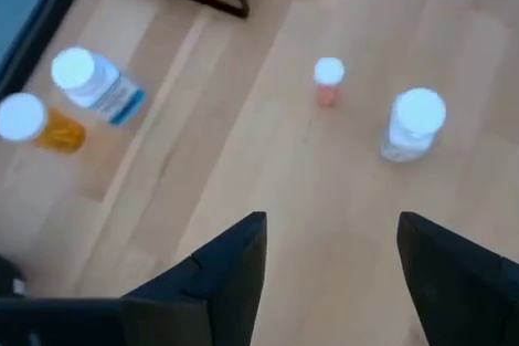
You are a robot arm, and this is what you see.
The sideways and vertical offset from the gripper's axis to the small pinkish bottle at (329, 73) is 1.6 cm to the right and 2.9 cm up.
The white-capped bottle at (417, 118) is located 20.4 cm from the end effector's fingertips.
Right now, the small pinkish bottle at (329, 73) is 23.5 cm from the gripper tips.
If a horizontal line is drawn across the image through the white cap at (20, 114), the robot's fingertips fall below it.
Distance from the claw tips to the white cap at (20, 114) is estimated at 34.4 cm.
